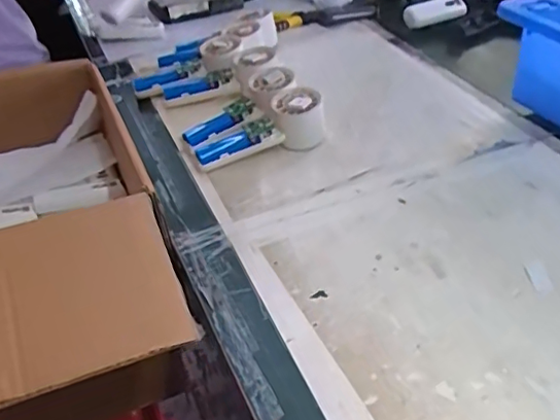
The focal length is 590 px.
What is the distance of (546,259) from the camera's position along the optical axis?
20.03 inches

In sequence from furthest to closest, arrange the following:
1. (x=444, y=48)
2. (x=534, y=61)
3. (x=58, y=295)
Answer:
(x=444, y=48) → (x=534, y=61) → (x=58, y=295)

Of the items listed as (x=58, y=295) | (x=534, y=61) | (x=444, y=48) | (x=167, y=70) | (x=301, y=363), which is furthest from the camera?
(x=444, y=48)

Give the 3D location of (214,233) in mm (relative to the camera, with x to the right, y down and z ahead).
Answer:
(-63, 23, 576)

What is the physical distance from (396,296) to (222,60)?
0.417 meters

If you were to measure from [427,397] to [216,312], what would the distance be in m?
0.183

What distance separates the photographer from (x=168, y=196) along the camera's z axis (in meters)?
0.636

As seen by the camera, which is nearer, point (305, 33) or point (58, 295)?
point (58, 295)

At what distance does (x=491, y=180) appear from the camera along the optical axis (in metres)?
0.604

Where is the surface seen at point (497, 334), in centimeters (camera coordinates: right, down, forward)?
(17.2, 9.8, 46.4)

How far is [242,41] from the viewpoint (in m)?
0.773

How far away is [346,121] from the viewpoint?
726 mm

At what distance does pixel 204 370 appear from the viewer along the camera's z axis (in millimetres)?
1302

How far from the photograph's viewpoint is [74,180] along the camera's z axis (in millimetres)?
704

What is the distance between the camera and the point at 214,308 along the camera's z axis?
19.73 inches

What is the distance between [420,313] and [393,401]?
91 mm

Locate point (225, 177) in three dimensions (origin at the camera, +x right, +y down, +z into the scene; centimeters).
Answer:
(-5.9, -3.5, 64.7)

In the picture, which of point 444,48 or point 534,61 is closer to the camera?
point 534,61

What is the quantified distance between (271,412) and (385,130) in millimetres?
399

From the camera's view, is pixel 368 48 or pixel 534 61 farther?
pixel 368 48

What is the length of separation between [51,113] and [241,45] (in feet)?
0.835

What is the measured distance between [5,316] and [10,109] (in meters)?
0.314

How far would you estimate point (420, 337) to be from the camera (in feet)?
1.531
